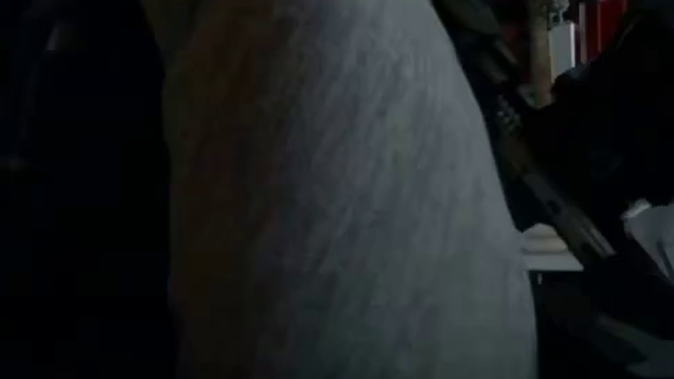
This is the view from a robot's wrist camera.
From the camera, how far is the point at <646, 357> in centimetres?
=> The z-distance from the camera to the point at <646, 357> is 6 centimetres.
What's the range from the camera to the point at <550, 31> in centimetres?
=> Seen from the camera, the point at <550, 31> lies at a depth of 212 centimetres.
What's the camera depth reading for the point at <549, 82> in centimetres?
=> As far as I can tell, the point at <549, 82> is 221 centimetres from the camera.
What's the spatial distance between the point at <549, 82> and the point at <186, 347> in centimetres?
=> A string stretched from the point at <549, 82> to the point at <186, 347> would measure 246 centimetres.
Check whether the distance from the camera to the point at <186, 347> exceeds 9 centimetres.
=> no
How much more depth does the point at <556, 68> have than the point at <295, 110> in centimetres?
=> Relative to the camera, the point at <556, 68> is deeper than the point at <295, 110> by 213 centimetres.
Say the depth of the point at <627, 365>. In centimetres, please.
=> Along the camera's viewing axis, the point at <627, 365> is 6 centimetres out.
